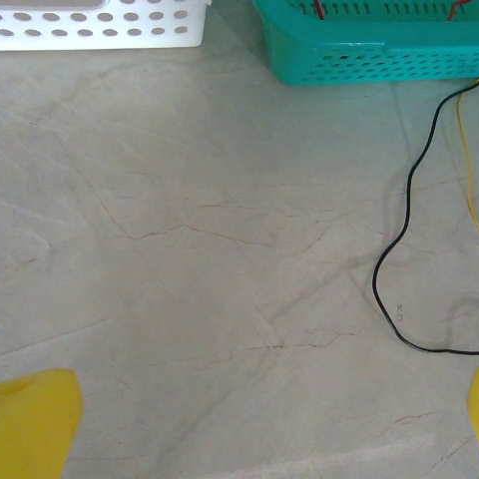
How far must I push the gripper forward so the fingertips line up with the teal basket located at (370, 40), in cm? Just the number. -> 14.1
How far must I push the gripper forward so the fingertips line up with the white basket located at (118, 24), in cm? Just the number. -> 20.1
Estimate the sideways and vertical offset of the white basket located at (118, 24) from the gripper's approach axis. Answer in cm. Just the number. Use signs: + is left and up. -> [9.3, 8.7]
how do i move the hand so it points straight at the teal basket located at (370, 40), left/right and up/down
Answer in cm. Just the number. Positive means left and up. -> [-4.7, 7.7]
